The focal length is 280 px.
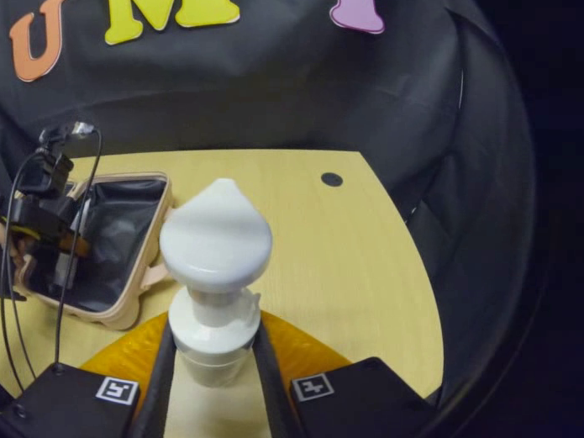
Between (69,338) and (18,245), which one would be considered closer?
(18,245)

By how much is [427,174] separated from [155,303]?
3.352ft

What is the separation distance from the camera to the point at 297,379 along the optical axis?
7.6 cm

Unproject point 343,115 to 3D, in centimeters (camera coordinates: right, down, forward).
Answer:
(16.6, -33.0, 74.6)

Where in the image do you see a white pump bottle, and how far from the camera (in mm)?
(216, 265), 74 mm

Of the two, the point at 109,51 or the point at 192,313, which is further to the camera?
the point at 109,51

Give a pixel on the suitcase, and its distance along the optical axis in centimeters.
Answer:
[124,306], 27.8 centimeters

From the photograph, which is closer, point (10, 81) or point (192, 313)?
point (192, 313)

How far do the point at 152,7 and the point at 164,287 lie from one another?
0.720 m

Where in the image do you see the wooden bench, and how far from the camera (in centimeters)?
(347, 256), 50.2 centimeters

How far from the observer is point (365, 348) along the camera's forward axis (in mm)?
367

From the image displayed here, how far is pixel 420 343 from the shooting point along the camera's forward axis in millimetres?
375

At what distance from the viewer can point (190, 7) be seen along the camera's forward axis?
444 millimetres

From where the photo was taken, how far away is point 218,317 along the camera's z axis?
98mm

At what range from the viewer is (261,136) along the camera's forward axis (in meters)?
0.756

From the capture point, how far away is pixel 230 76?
1.981 ft

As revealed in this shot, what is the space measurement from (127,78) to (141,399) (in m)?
0.784

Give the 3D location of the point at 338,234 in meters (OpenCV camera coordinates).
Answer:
(0.093, 0.034, 0.543)

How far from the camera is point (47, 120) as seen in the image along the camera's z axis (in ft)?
1.975

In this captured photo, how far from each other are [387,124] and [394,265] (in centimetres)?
52.5
